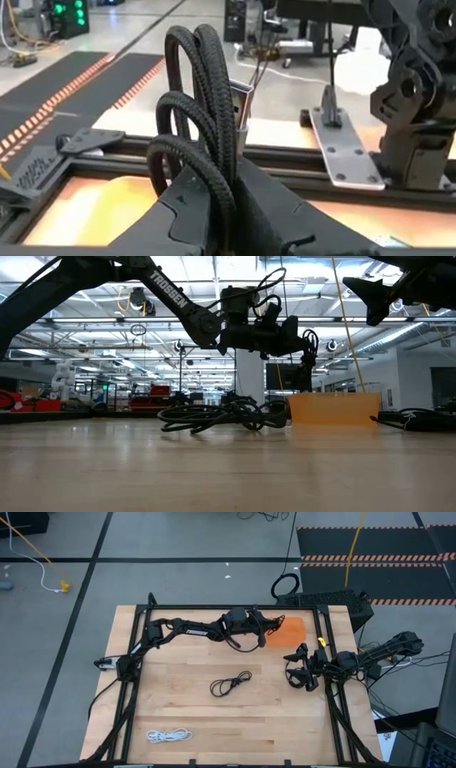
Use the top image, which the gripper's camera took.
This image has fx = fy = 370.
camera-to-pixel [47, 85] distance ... 270.0 centimeters.
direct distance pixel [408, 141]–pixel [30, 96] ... 271.3 centimeters.
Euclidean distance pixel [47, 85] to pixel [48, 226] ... 272.3 centimeters.
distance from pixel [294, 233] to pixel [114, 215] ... 24.1 centimeters.
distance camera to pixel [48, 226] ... 31.6 centimeters.
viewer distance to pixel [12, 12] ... 338.7 centimeters.
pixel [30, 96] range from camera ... 252.1 centimeters.
